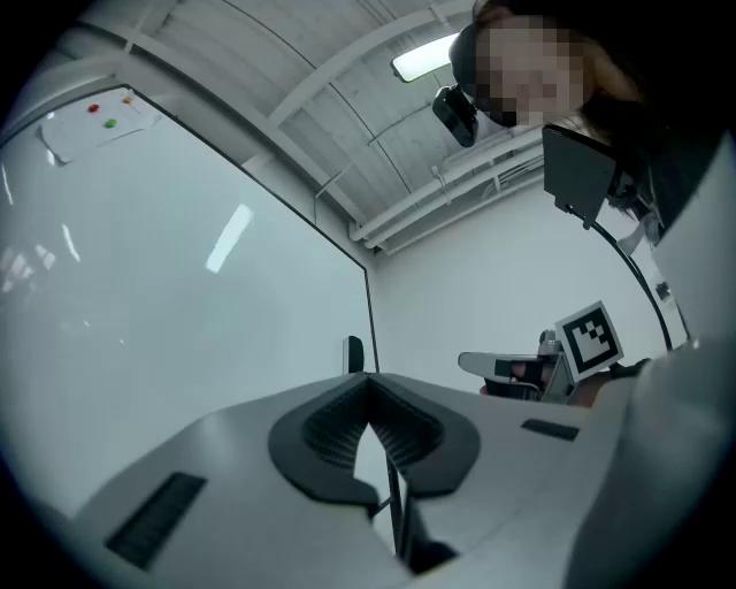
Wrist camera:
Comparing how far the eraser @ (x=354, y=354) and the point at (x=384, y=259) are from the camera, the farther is the point at (x=384, y=259).
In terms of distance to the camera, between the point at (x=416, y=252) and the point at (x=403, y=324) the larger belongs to the point at (x=416, y=252).
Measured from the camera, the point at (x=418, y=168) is 4.9 feet away.
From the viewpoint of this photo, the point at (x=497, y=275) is 4.1 feet away.
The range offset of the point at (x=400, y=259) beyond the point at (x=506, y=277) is 2.2 feet.
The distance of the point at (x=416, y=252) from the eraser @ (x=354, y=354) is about 5.2 feet.
